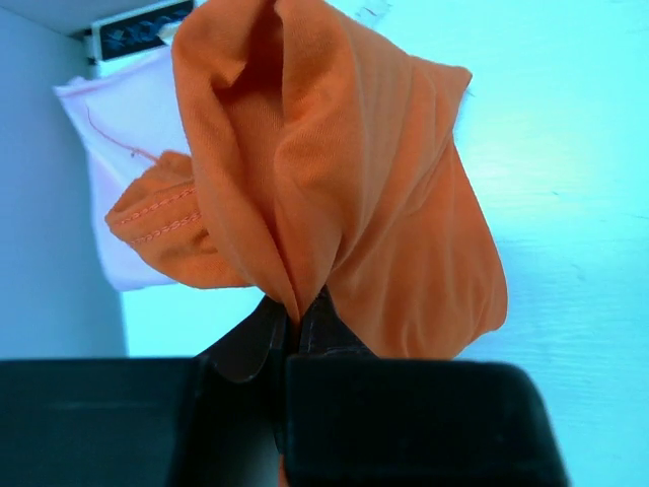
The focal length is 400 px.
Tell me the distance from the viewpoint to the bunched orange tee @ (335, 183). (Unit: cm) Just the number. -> 11.2
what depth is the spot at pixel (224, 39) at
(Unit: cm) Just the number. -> 10.6
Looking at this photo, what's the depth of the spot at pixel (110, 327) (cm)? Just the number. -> 40.2
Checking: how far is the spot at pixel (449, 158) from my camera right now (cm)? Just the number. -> 26.6
